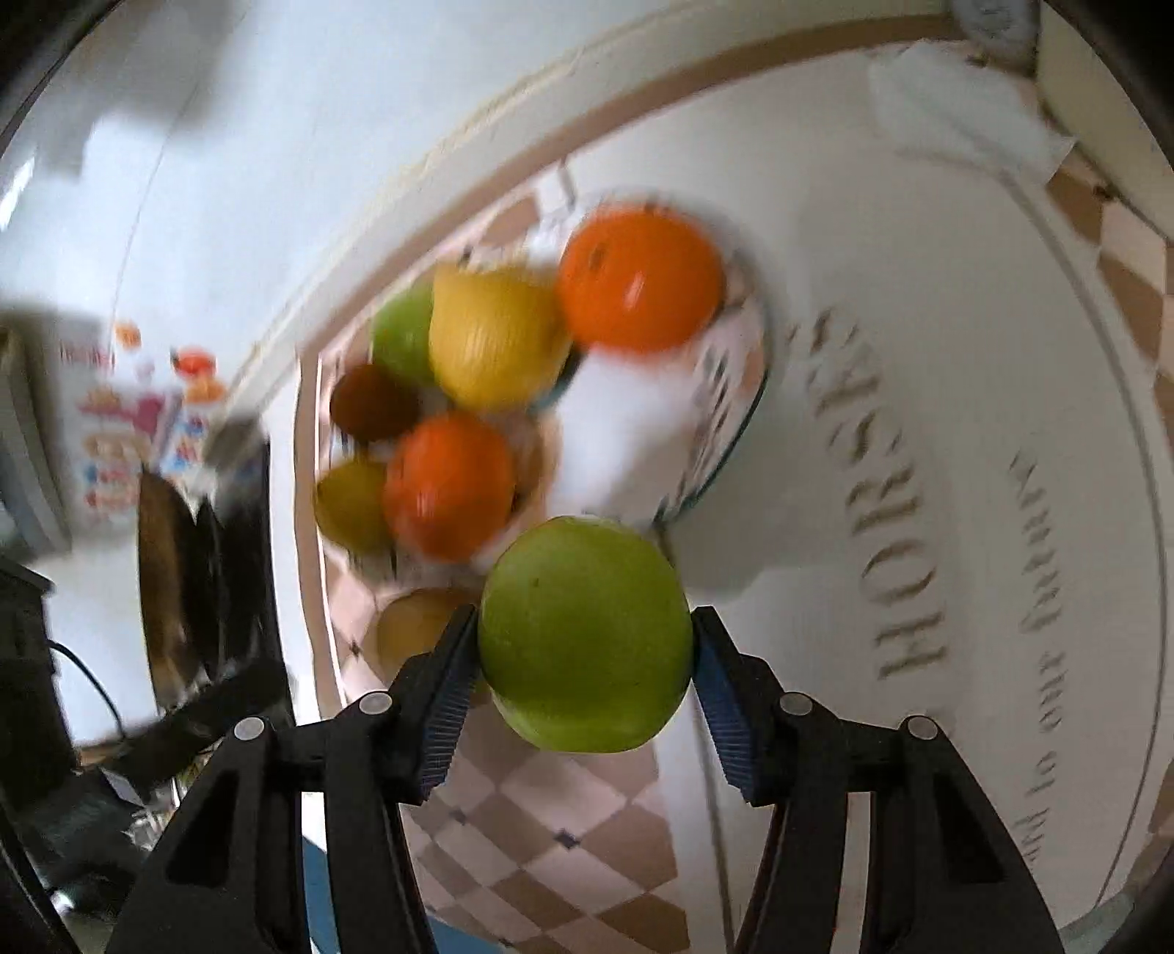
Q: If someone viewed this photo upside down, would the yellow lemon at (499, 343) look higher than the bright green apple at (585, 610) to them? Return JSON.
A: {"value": "no"}
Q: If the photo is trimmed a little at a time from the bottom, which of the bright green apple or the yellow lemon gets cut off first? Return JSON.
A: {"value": "the bright green apple"}
